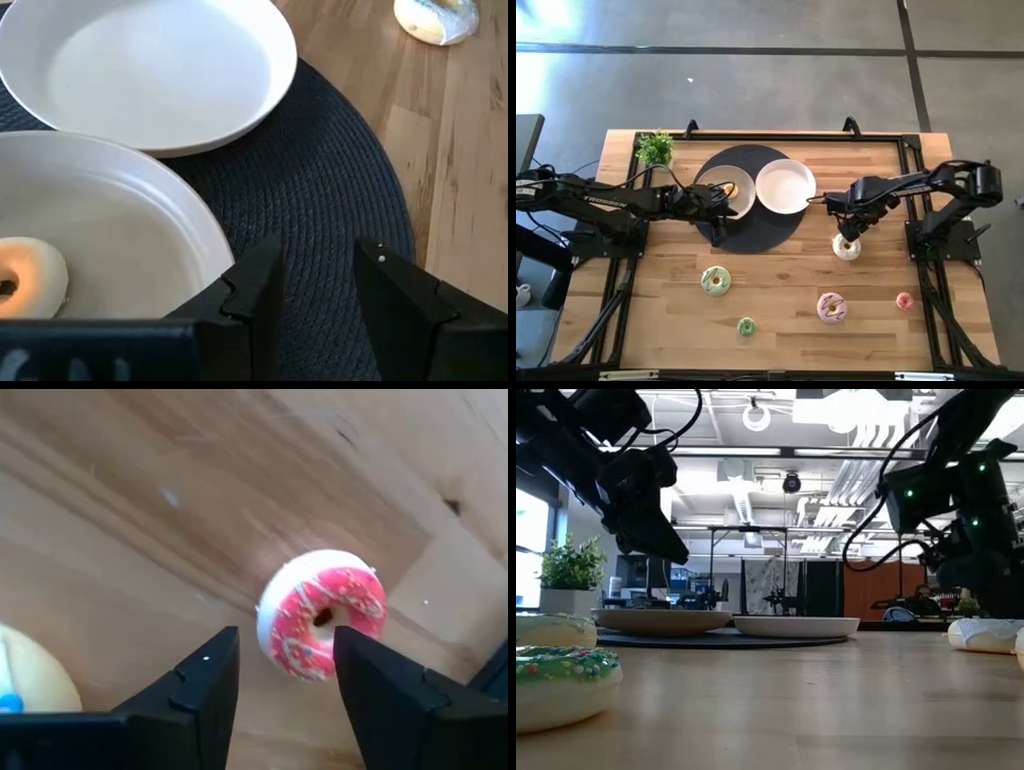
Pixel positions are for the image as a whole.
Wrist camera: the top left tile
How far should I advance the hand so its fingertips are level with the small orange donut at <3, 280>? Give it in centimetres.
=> About 3.2cm
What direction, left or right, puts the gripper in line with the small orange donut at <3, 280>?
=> Left
